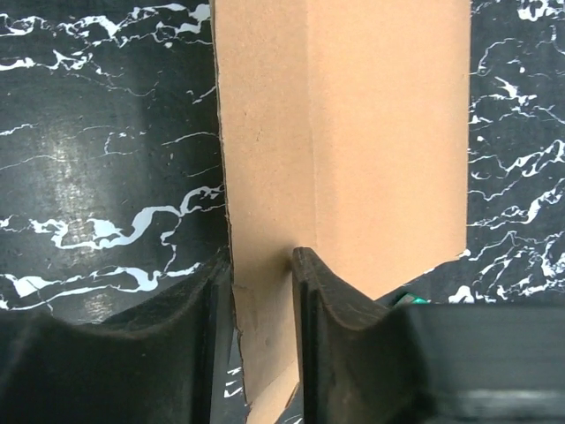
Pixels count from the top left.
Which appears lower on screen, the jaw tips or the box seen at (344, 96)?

the jaw tips

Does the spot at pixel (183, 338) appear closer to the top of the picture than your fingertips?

no

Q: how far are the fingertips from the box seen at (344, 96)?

88 millimeters

